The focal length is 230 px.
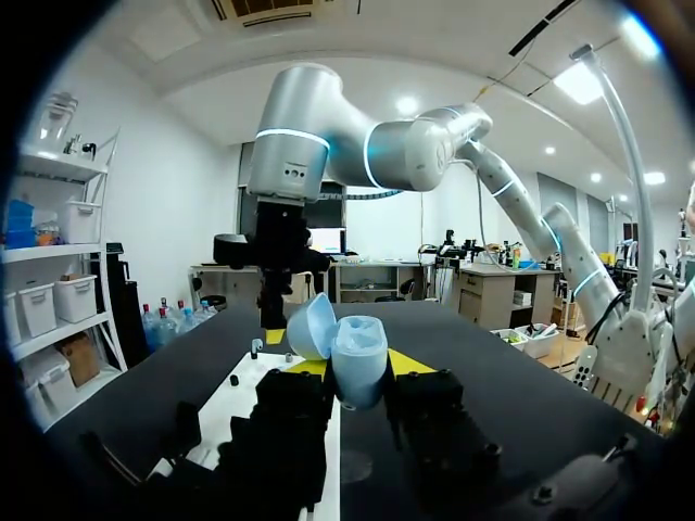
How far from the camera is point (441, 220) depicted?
2.861 metres

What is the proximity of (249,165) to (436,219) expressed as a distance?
9.069ft

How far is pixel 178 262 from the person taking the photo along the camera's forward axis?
6.322 feet

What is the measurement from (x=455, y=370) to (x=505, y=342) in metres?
0.159

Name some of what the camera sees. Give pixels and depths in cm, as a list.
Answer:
- earbud case [357,363]: 8.9 cm

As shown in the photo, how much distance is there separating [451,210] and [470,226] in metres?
0.355

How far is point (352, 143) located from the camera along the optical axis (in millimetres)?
261

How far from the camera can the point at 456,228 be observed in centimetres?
284.6

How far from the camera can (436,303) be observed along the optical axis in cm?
70.9

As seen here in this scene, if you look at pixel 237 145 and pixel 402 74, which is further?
pixel 237 145

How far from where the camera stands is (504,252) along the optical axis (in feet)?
7.090

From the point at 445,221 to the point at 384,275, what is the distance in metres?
1.109

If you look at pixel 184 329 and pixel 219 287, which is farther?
pixel 219 287

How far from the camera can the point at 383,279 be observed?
269.3 centimetres

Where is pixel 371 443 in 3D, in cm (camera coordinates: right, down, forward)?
(1.3, 17.0, 16.9)

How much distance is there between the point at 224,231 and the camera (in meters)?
2.826

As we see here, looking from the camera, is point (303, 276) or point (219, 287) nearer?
point (303, 276)

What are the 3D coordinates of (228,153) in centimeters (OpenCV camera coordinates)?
(-196.2, -169.0, 276.2)
